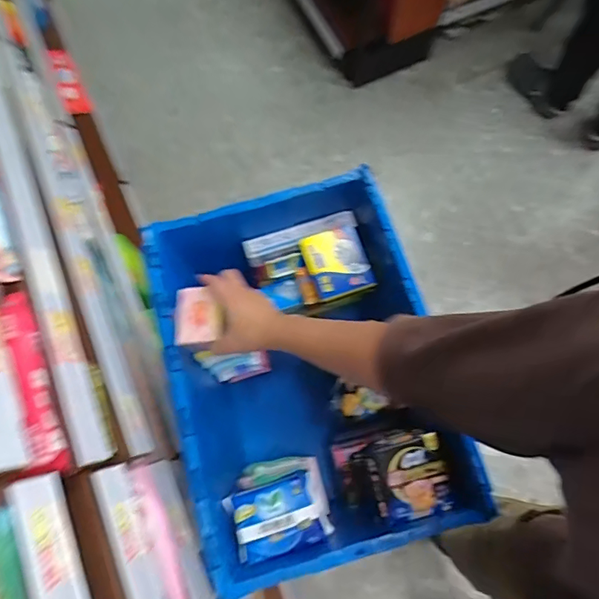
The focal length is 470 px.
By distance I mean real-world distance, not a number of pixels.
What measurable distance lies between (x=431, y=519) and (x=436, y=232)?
50.48 inches

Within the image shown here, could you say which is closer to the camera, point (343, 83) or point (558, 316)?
point (558, 316)

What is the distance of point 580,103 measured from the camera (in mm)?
1970

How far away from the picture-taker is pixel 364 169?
0.853 meters

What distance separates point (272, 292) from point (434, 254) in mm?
1003

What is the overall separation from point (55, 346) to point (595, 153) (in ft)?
6.705

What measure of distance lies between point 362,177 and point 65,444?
0.630 metres

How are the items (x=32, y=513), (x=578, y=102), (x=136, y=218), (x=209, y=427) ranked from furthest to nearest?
(x=578, y=102), (x=136, y=218), (x=209, y=427), (x=32, y=513)

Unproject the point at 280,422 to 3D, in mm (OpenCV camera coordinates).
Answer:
(-46, 299, 1154)

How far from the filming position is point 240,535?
73.9 centimetres

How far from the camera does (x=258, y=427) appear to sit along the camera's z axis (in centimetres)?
113.5

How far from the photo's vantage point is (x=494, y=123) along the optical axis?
6.321 feet

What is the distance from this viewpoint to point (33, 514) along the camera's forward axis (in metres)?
0.406

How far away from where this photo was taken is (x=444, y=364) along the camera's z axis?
0.443 metres

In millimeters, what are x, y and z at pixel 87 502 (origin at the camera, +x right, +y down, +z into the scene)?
(-245, 235, 547)

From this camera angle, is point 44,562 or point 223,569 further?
point 223,569

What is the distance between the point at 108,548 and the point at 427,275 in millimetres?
1470

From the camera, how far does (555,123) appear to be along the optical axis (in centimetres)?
201.0

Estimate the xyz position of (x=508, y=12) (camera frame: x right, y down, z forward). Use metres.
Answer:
(0.982, -1.346, 2.197)

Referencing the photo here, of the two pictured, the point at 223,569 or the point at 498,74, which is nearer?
the point at 223,569

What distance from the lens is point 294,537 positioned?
2.410ft

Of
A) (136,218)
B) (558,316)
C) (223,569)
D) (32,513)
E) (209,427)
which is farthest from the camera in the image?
(136,218)

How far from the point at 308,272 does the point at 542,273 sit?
1198 millimetres
